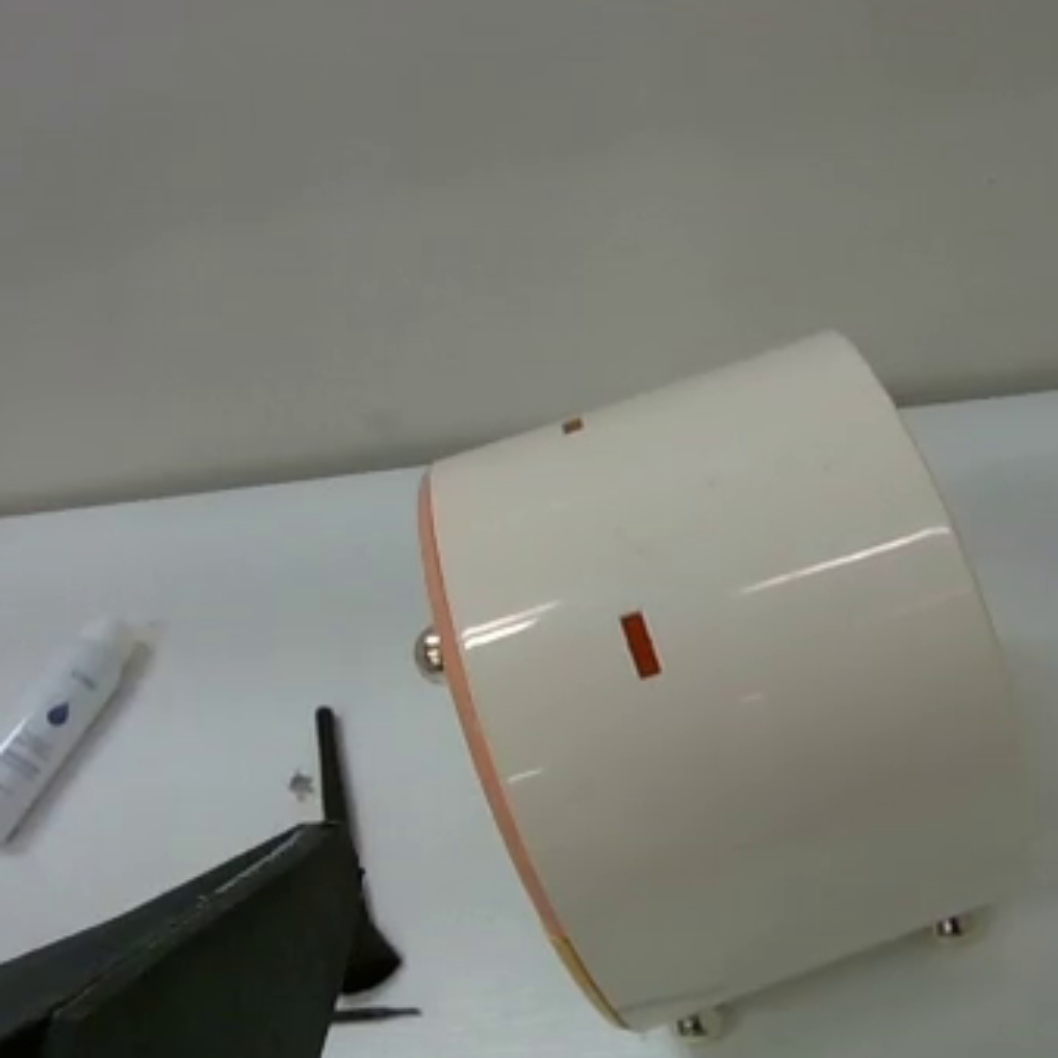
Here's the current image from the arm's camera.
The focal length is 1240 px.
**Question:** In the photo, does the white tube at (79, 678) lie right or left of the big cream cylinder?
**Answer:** left

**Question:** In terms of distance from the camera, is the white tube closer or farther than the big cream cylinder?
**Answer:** farther

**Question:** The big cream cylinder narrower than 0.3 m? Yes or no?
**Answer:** yes

